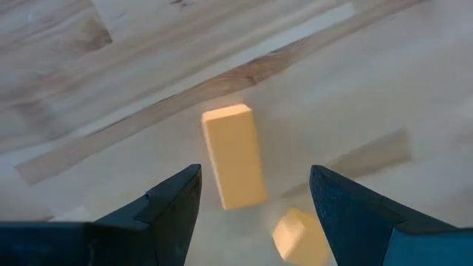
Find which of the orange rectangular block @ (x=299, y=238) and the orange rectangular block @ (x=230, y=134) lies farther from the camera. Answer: orange rectangular block @ (x=299, y=238)
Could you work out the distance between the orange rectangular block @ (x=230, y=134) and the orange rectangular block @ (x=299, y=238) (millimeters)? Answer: 89
